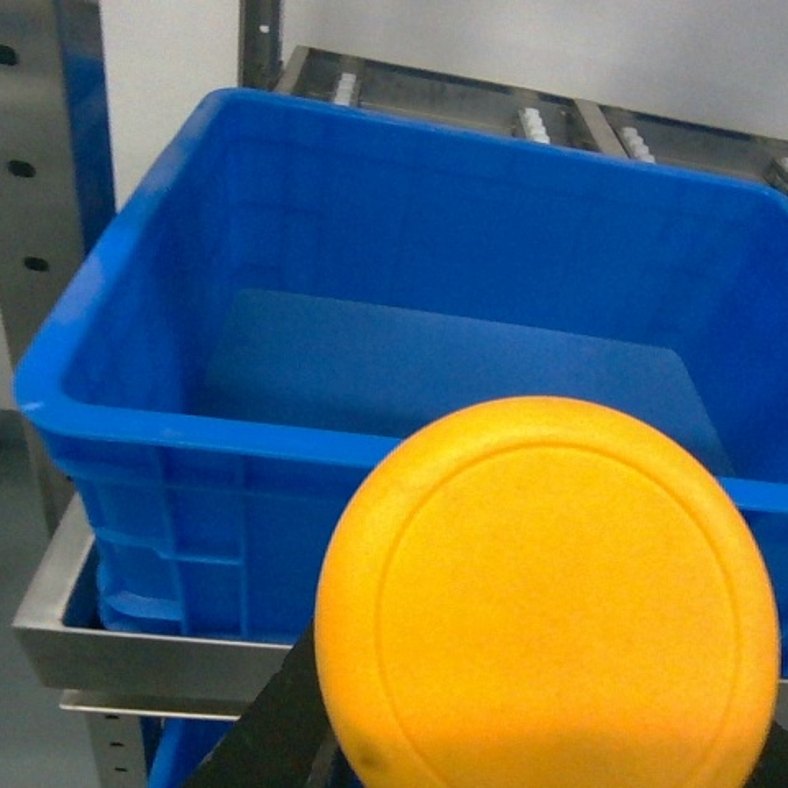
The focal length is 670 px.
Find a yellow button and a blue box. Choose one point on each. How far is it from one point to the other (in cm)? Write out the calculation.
Yellow button: pixel (545, 600), depth ~ 6.4 cm
Blue box: pixel (465, 230), depth ~ 52.1 cm
Offset across the image ~ 15.9 cm
Depth offset = 52.1 - 6.4 = 45.7 cm
Straight-line distance = sqrt(offset across the image**2 + depth offset**2) = sqrt(15.9**2 + 45.7**2) = 48.4 cm
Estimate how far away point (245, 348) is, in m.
0.50
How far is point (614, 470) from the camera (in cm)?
6.5
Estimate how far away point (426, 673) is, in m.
0.06
